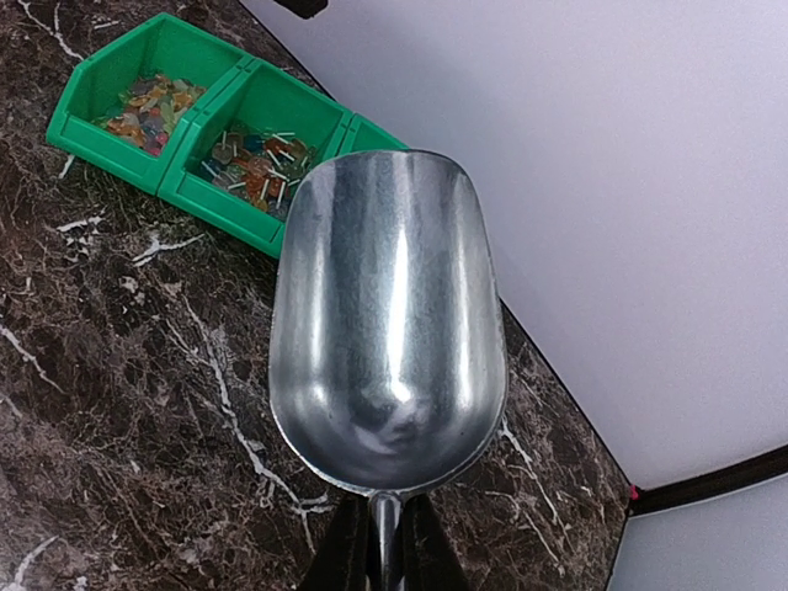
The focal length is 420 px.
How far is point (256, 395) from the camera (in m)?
0.306
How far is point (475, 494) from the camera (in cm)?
37.6
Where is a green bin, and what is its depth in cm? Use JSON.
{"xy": [165, 43], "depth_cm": 34.9}
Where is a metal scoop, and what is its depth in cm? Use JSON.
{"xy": [387, 376], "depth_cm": 8.5}
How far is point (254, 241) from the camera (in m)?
0.333
